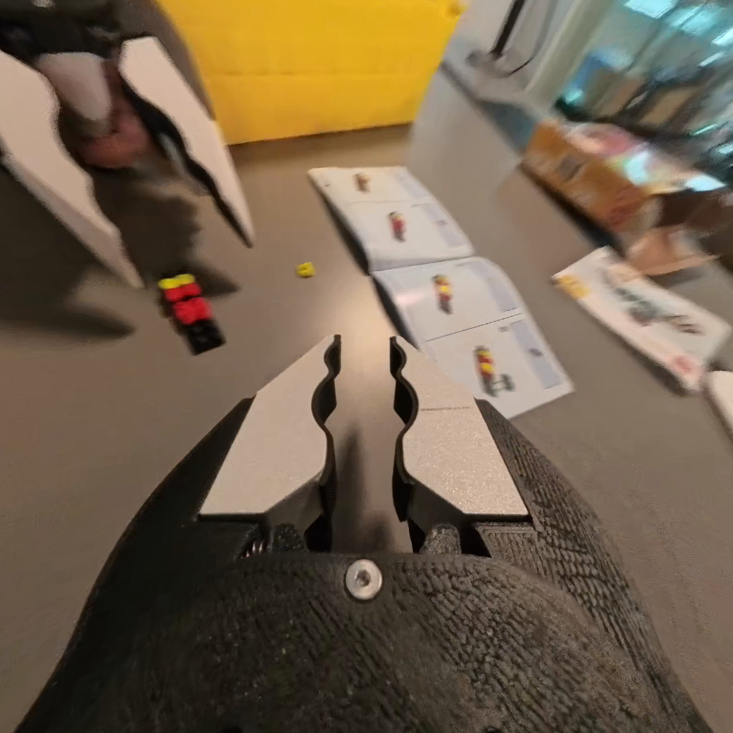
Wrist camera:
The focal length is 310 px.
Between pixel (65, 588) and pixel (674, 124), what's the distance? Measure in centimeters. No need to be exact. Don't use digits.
Five hundred six centimetres
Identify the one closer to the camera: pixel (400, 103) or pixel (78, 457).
Pixel (78, 457)
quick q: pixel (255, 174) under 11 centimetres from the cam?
No
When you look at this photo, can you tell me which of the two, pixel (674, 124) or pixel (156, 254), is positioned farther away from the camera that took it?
Pixel (674, 124)
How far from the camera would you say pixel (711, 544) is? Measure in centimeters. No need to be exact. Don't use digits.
Nineteen centimetres
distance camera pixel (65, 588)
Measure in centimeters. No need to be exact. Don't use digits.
Twelve centimetres
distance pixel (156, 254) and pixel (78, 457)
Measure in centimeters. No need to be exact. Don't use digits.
Thirteen centimetres
